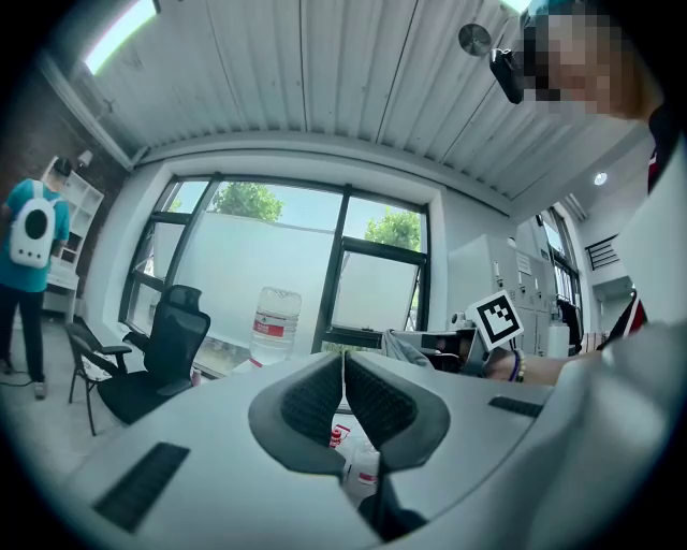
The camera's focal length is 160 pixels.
The point at column 301, row 223 has a depth from the camera of 1.69m.
By my estimate, the point at column 289, row 242 is 1.62m from the camera.
The point at column 317, row 125 lies at roughly 1.35m from the camera.
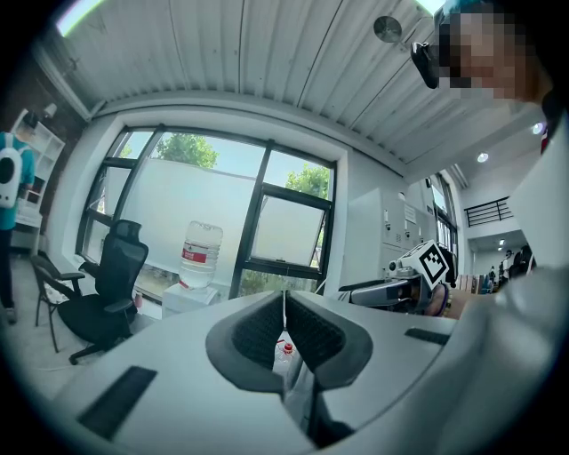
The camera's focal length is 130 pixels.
The point at column 274, row 157 has a depth from the camera of 1.73m.
By my estimate, the point at column 360, row 127 is 1.49m from the camera.
The point at column 195, row 154 lies at roughly 1.51m from the camera.
